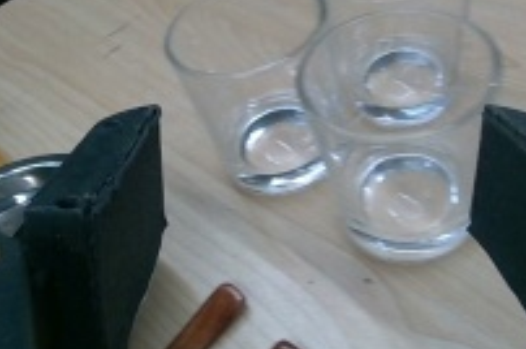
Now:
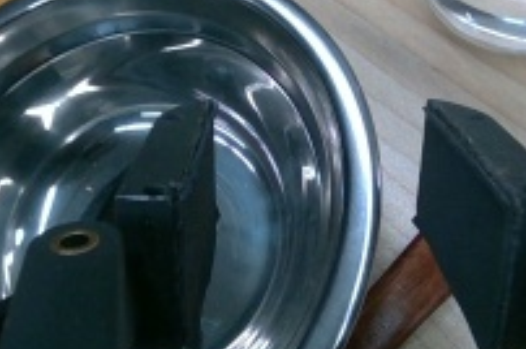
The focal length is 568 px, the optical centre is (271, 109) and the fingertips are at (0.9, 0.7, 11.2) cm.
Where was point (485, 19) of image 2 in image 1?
[259, 177]
